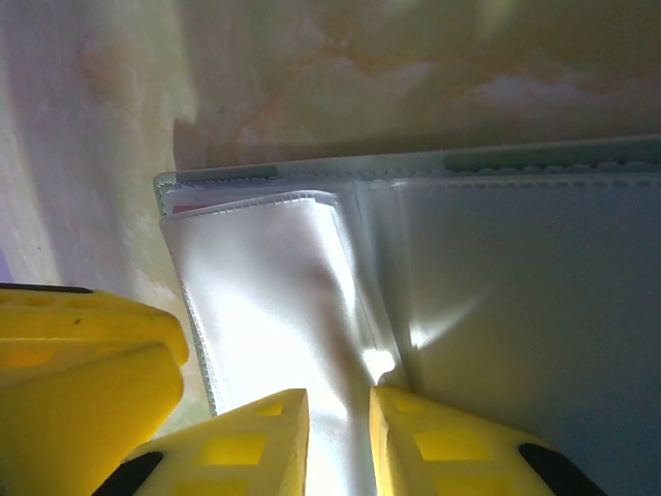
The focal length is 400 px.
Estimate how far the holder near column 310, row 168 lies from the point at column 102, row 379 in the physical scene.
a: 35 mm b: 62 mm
b
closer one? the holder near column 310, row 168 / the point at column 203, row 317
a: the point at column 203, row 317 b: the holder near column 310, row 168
b
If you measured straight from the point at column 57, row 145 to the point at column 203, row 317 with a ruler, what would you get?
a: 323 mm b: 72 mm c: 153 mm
c
